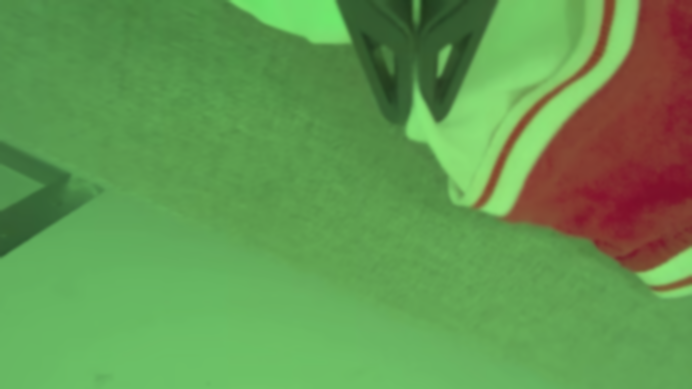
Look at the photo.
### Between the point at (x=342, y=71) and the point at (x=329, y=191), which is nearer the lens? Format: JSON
{"estimate": "point at (x=342, y=71)"}

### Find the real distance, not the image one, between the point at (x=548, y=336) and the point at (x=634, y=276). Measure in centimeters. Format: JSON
{"estimate_cm": 4.3}

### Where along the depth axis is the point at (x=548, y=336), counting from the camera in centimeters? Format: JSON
{"estimate_cm": 19.0}

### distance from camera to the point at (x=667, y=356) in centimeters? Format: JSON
{"estimate_cm": 17.8}

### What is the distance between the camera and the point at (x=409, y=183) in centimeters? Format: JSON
{"estimate_cm": 17.4}

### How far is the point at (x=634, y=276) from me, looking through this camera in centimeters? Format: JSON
{"estimate_cm": 16.6}

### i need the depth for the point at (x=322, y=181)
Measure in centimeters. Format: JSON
{"estimate_cm": 18.6}

